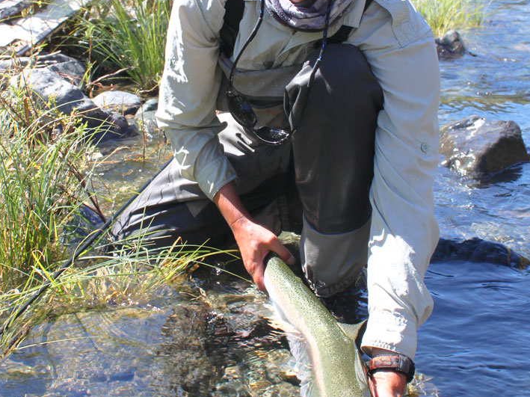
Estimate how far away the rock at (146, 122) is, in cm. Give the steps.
Edge pixels: (148, 110), (148, 135)
Physical size ≈ 19.1 cm
Size in pixels = 135 - 110 = 25 px
Focal length ≈ 720 px
Depth = focal length * physical size / size in pixels = 720 * 19.1 / 25 = 550.1 cm
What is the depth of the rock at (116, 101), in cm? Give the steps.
Edge pixels: (96, 95), (139, 108)
Physical size ≈ 35.0 cm
Size in pixels = sqrt((139 - 96)^2 + (108 - 95)^2) = 45 px
Depth = focal length * physical size / size in pixels = 720 * 35.0 / 45 = 560.0 cm
